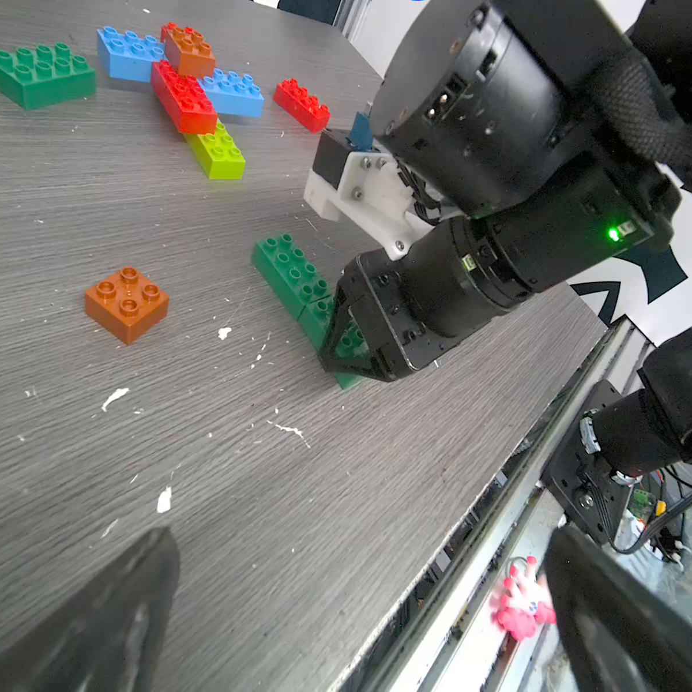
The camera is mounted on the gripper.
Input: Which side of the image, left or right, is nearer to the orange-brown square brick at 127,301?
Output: Left.
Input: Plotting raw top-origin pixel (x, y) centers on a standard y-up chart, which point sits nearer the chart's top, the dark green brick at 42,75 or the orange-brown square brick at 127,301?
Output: The orange-brown square brick.
